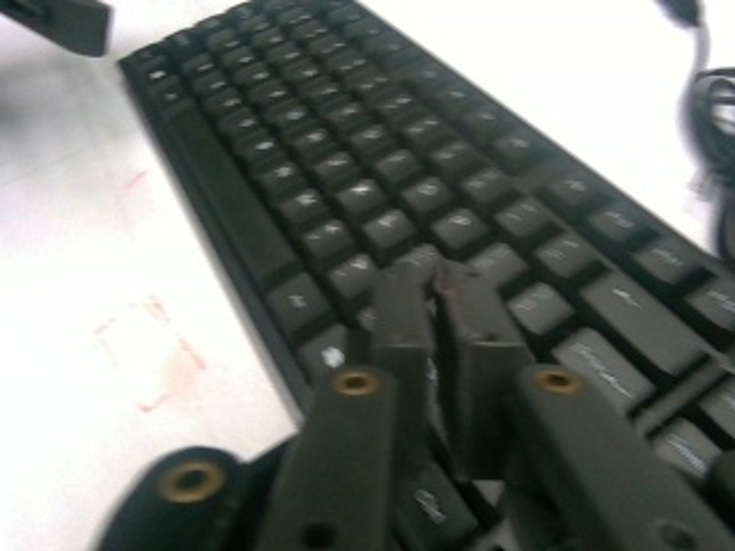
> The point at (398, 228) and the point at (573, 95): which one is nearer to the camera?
The point at (398, 228)
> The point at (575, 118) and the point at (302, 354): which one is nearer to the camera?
The point at (302, 354)
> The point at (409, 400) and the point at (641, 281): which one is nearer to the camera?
The point at (409, 400)
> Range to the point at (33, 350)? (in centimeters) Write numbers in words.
Eighteen centimetres
